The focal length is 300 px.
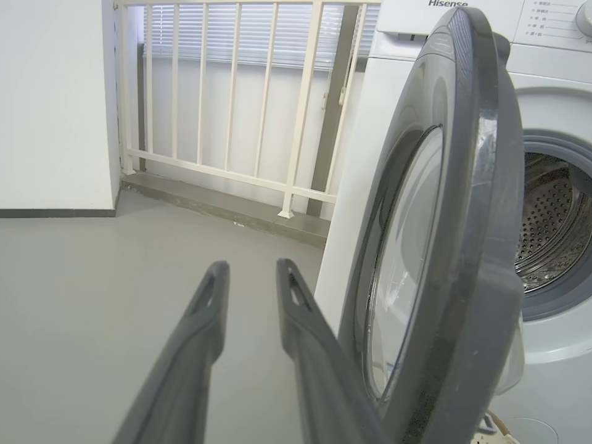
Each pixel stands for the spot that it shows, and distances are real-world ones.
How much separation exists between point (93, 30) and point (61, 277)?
89.0 centimetres

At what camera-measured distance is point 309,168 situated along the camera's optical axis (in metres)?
1.316

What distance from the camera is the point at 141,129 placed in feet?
4.859

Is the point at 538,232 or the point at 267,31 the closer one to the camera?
the point at 538,232

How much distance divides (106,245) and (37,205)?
0.386 m

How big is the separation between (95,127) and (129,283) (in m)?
0.673

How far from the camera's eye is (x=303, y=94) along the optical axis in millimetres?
1169

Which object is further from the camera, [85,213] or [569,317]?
[85,213]

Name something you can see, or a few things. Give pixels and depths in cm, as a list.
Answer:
- door (485,185): 13.5 cm

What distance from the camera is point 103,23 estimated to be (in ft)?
3.287

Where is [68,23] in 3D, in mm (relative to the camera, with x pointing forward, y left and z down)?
(943, 808, -715)

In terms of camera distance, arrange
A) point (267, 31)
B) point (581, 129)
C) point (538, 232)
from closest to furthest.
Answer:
point (581, 129), point (538, 232), point (267, 31)

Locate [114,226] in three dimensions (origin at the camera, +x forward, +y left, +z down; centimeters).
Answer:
(125.5, 80.6, 2.2)

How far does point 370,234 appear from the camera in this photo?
0.509 m

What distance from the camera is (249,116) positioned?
1271 mm

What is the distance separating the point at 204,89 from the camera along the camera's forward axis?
4.190ft

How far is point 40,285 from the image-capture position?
0.821 meters

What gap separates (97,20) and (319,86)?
86.1 cm
